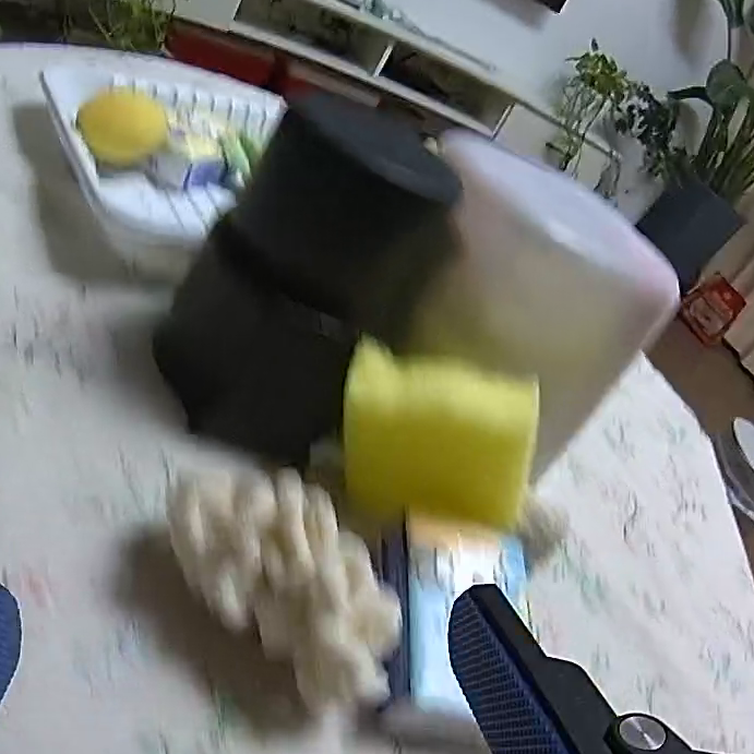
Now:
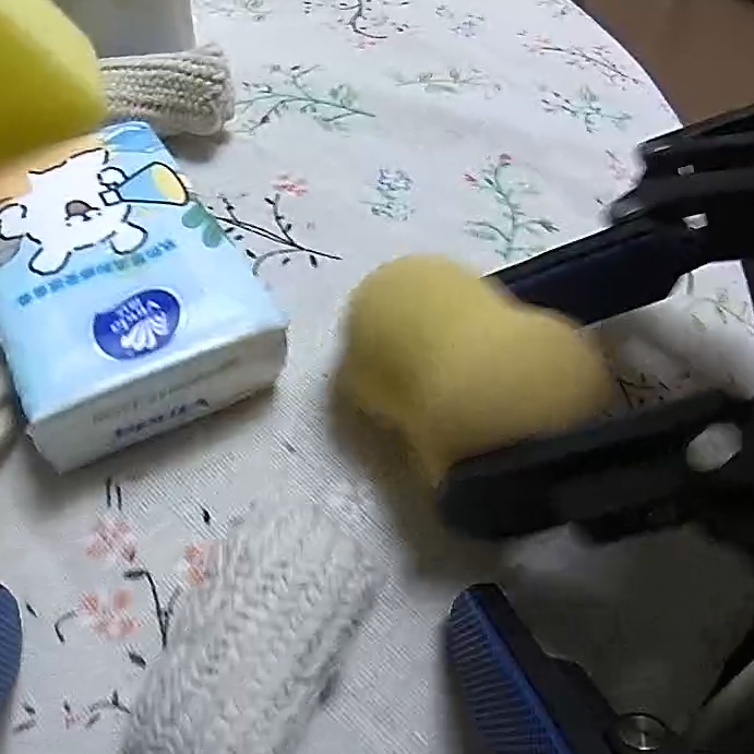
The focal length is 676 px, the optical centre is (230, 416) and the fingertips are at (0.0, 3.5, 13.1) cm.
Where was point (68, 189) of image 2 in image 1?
[477, 566]
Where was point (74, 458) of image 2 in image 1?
[397, 726]
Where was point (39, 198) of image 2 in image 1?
[461, 560]
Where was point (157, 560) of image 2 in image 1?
out of view
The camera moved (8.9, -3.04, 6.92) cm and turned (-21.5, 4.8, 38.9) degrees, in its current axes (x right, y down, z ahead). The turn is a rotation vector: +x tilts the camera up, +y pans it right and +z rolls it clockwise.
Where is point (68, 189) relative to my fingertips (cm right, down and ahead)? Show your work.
In image 1: (477, 566)
Lens distortion: too large to triangulate
Depth: about 14.2 cm
Right of the camera: about -3.6 cm
Down from the camera: about -5.1 cm
From the fingertips = (right, down, depth) - fingertips = (-3.6, -5.1, 14.2) - (0.0, 3.5, 13.1) = (-3.6, -8.6, 1.1) cm
Between the fingers? no
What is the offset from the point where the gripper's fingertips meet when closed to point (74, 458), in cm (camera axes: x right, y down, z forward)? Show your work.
In image 1: (397, 726)
Lens distortion: too large to triangulate
Depth: about 13.1 cm
Right of the camera = (x - centre x) * depth / focal length = (74 - 230) * 13.1 / 676 = -3.0 cm
Down from the camera = (y - centre y) * depth / focal length = (458 - 416) * 13.1 / 676 = 0.8 cm
From the fingertips = (right, down, depth) - fingertips = (-3.0, 0.8, 13.1) - (0.0, 3.5, 13.1) = (-3.0, -2.7, 0.0) cm
Between the fingers? no
